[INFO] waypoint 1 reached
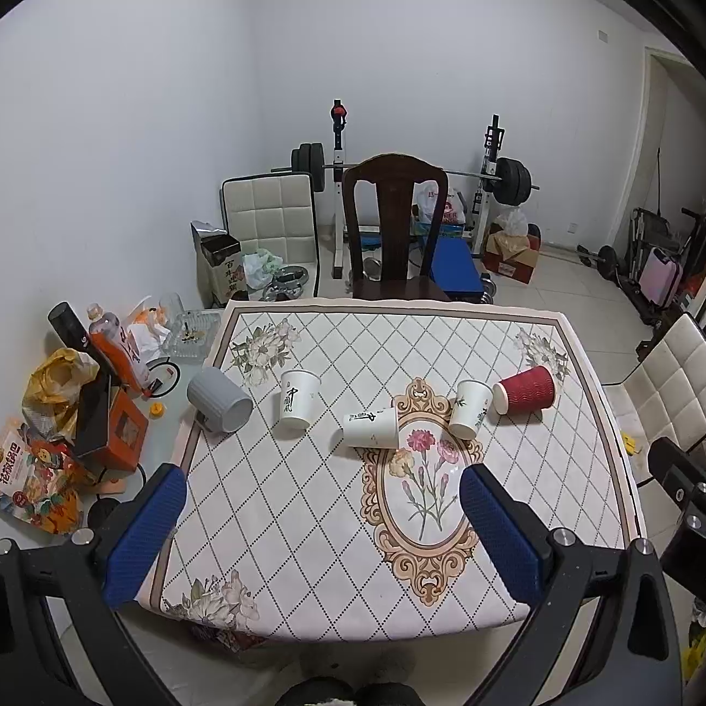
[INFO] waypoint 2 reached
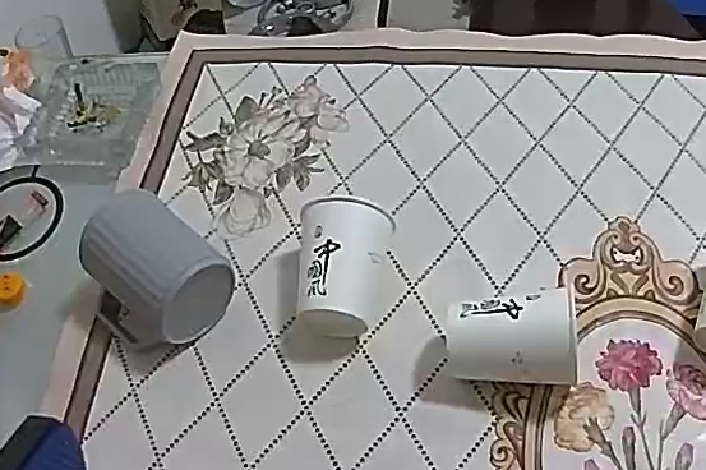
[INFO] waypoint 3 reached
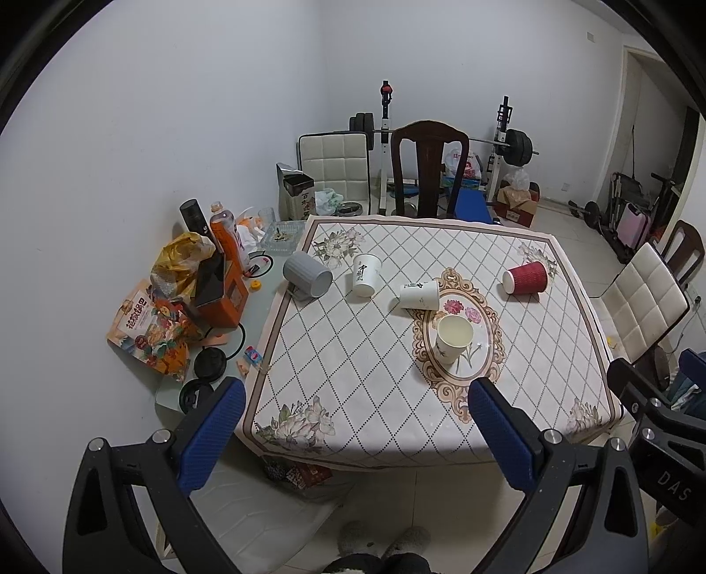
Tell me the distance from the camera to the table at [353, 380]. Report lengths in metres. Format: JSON {"value_m": 0.532}
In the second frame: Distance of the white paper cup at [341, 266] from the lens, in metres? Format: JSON {"value_m": 0.569}
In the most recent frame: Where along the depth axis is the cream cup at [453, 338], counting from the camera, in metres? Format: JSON {"value_m": 0.484}
